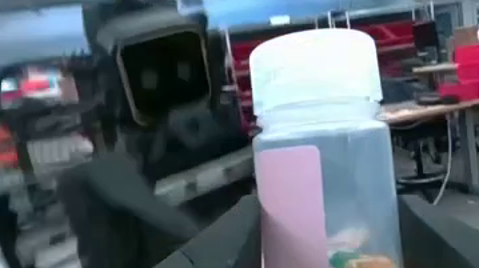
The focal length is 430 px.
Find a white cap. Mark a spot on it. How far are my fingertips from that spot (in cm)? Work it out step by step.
Where the fingertips would meet: at (328, 212), depth: about 10.9 cm
White cap: at (315, 64), depth: about 9.9 cm
Forward = object depth - fingertip depth = 9.9 - 10.9 = -1.0 cm
Right of the fingertips: about -0.4 cm
Down from the fingertips: about -3.5 cm
Distance = sqrt(forward^2 + right^2 + down^2) = sqrt((-1.0)^2 + (-0.4)^2 + (-3.5)^2) = 3.7 cm
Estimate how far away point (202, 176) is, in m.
0.21
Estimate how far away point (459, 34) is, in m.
3.43
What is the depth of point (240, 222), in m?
0.09
